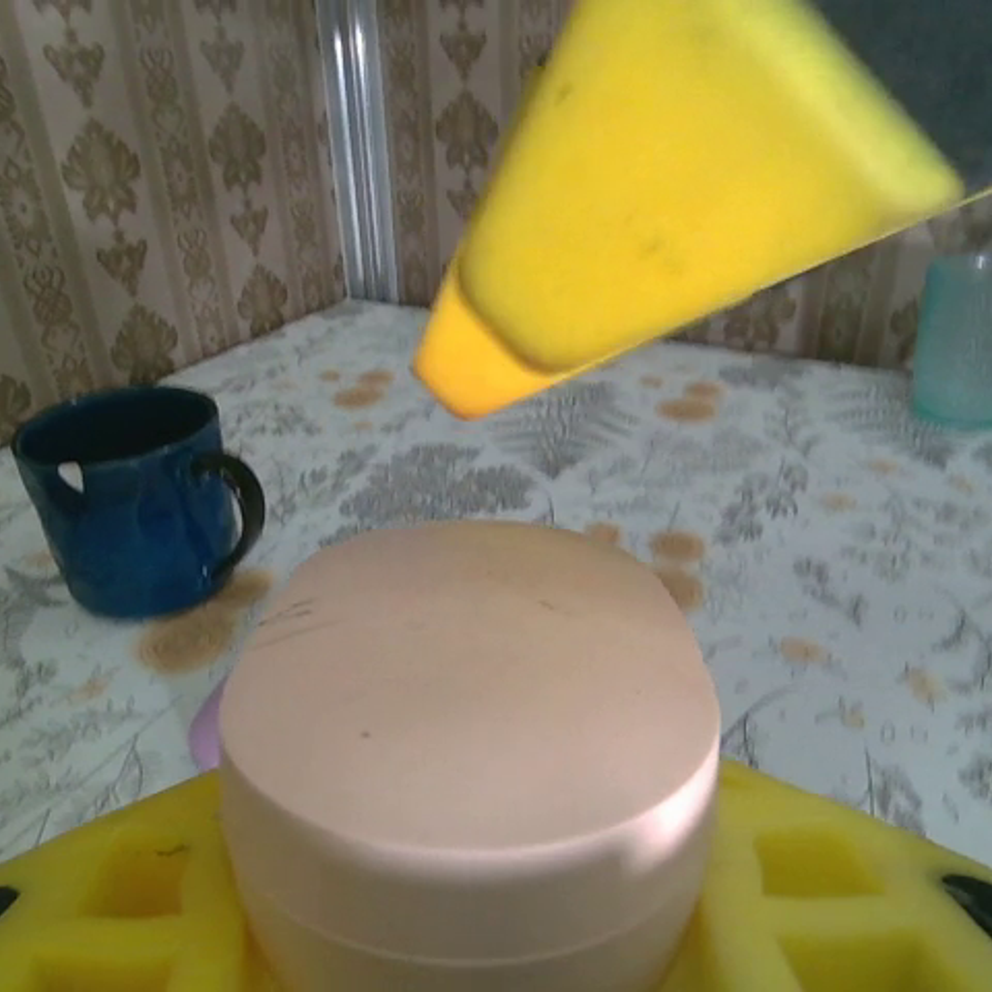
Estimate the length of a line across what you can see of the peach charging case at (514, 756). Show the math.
Real size: about 3.6 cm
Edges: (222, 756), (718, 756)
Size in the image = 718 - 222 = 496 px
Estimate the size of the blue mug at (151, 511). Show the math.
Real size: about 11.4 cm
Edges: (103, 394), (191, 606)
Size in the image = sqrt((191 - 103)^2 + (606 - 394)^2) = 230 px
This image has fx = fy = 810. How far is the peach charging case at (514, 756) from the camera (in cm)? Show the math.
Depth = focal length * real size / size in the image = 810 * 3.6 / 496 = 5.9 cm
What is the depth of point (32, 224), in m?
0.553
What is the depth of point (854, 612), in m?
0.360
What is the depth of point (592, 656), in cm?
6.6
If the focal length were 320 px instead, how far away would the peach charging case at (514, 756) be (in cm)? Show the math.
Depth = focal length * real size / size in the image = 320 * 3.6 / 496 = 2.3 cm
